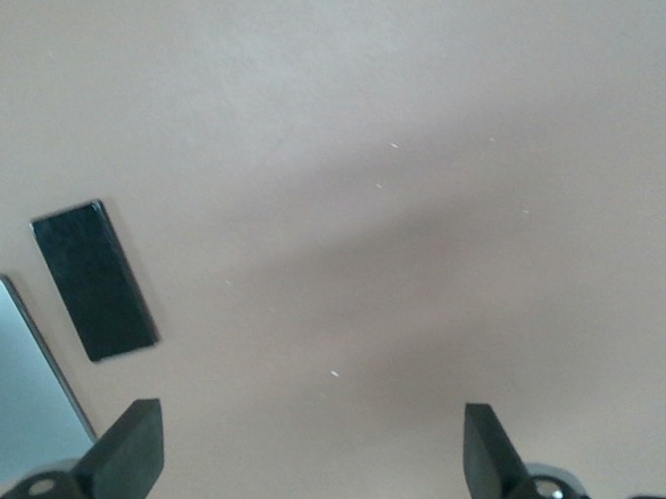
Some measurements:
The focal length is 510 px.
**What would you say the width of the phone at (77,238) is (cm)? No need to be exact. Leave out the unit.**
8

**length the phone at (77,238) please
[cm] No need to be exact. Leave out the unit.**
16

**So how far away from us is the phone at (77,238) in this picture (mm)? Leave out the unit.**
500

